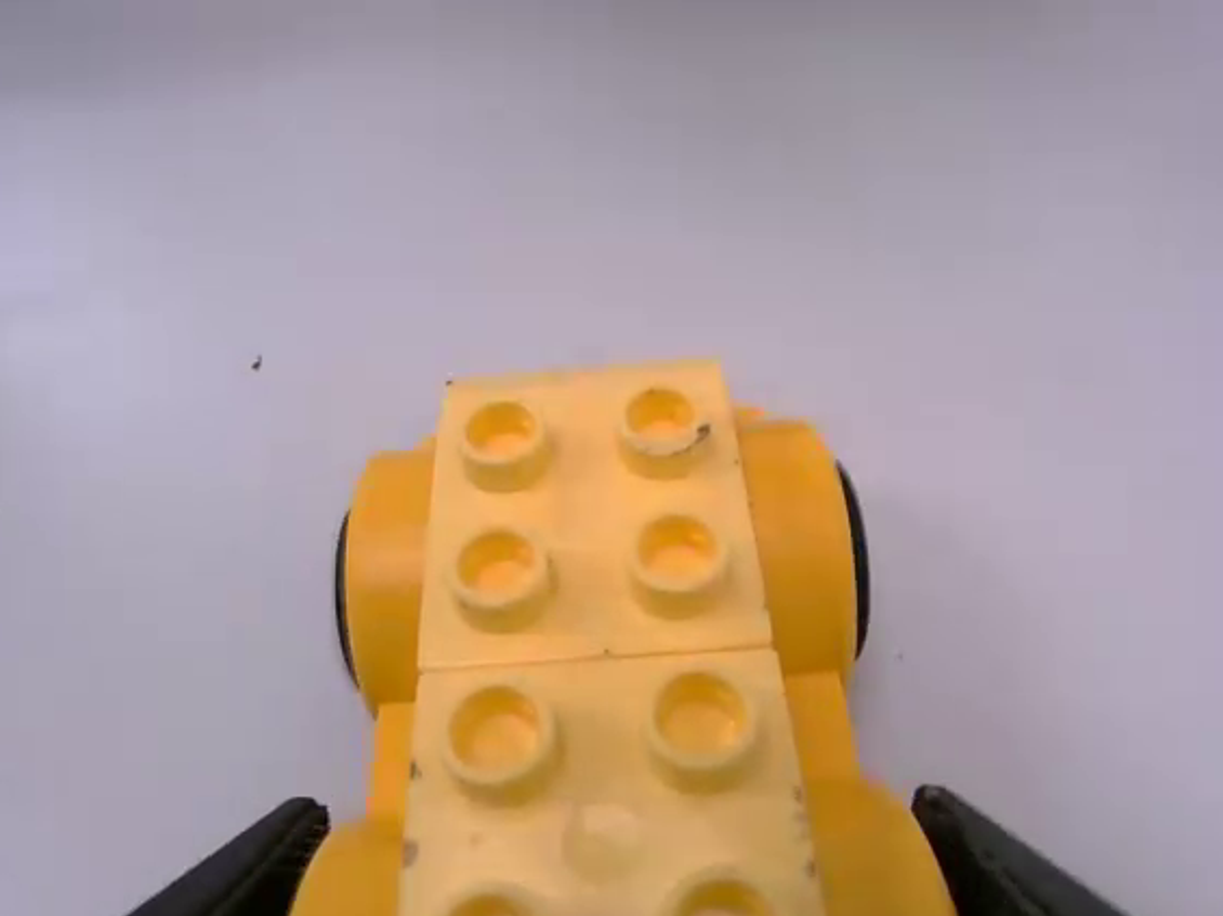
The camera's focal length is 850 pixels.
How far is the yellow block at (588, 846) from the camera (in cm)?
6.6
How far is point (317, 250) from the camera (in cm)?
17.7
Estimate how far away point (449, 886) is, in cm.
6.4
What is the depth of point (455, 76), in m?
0.214
